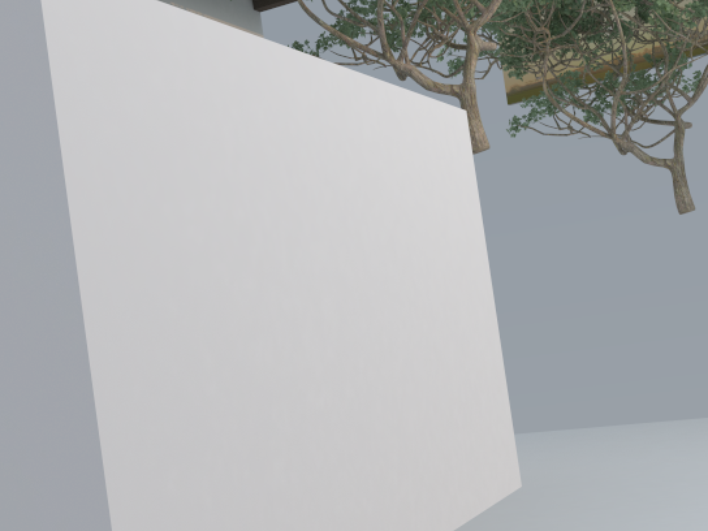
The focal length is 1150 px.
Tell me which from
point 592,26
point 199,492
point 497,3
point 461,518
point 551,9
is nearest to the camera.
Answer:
point 199,492

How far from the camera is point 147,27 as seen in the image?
3.99m

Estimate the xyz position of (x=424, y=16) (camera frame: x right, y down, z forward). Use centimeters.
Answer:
(62, -222, 1045)

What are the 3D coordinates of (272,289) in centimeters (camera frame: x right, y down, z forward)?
(-32, 10, 455)

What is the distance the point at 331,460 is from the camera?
4794 mm

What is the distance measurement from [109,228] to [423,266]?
2.83 metres

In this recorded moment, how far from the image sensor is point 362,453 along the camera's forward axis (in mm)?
5092

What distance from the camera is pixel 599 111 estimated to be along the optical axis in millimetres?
17050

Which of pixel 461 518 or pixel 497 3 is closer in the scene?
pixel 461 518

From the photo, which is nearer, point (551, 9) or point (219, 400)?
point (219, 400)

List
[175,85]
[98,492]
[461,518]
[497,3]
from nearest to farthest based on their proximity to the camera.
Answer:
[98,492]
[175,85]
[461,518]
[497,3]

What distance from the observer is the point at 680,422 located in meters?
15.0

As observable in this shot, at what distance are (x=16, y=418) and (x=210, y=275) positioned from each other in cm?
93

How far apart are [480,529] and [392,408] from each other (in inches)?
168

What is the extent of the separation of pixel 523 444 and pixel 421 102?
29.6 ft

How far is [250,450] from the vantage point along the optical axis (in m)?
4.19

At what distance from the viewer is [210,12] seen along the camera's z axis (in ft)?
42.7

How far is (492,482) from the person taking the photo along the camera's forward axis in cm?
668

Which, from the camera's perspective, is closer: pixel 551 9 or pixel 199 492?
pixel 199 492

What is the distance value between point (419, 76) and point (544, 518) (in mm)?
3727

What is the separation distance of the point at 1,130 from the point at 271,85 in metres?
1.55

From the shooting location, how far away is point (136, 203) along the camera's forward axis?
12.3 feet

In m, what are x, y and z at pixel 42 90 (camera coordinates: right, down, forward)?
(-0.95, -0.53, 3.45)
